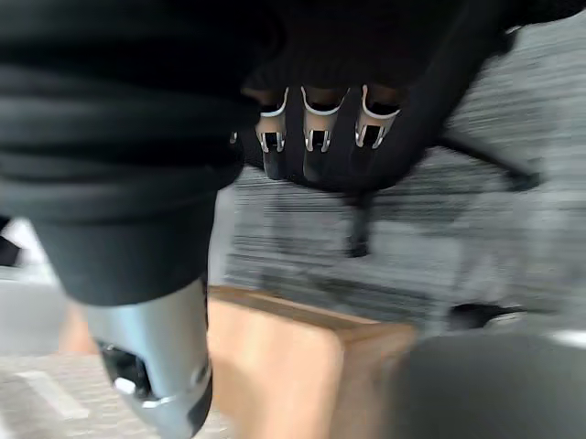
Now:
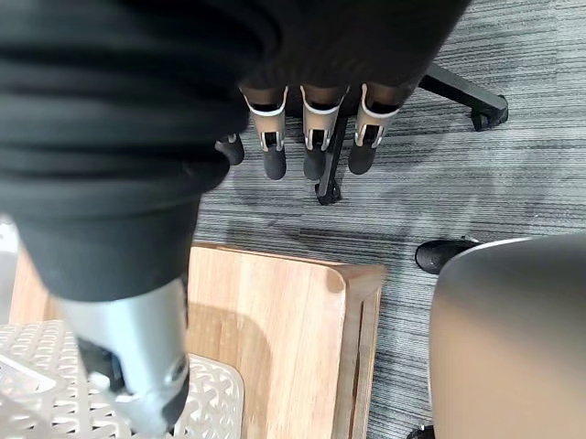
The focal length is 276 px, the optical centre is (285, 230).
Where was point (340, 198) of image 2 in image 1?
[370, 251]
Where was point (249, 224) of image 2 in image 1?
[281, 272]
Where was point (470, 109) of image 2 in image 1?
[504, 170]
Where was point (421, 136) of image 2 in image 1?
[454, 195]
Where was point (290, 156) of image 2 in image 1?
[323, 209]
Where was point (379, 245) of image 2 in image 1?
[409, 303]
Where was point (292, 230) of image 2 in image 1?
[322, 280]
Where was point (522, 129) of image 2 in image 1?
[564, 190]
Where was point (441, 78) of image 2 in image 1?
[468, 144]
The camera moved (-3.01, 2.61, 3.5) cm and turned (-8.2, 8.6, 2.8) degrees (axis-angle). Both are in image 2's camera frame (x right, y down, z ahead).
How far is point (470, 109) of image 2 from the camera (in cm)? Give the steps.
Match in image 1: (504, 170)
Lens distortion: small
With the camera's turn undone = (504, 170) rotated by (8.2, -8.6, -2.8) degrees = (447, 126)
Shift in x = 447 - 470 = -23 px
Pixels from centre = 447 - 285 = 162 px
Depth = (focal length · move right - pixels from centre · move ahead) / shift = (276 · (-3.01) - 162 · 3.5) / (-23) = (-830.76 - 567) / (-23) = -1397.76 / (-23) = 60.8 cm
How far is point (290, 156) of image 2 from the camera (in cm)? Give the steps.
Match in image 1: (323, 209)
Lens distortion: small
With the camera's turn undone = (323, 209) rotated by (8.2, -8.6, -2.8) degrees = (280, 168)
Shift in y = 168 - 156 = 12 px
Pixels from centre = 168 - 230 = -62 px
Depth = (focal length · move down - pixels from centre · move ahead) / shift = (276 · 2.61 - (-62) · 3.5) / 12 = (720.36 - (-217)) / 12 = 937.36 / 12 = 78.1 cm
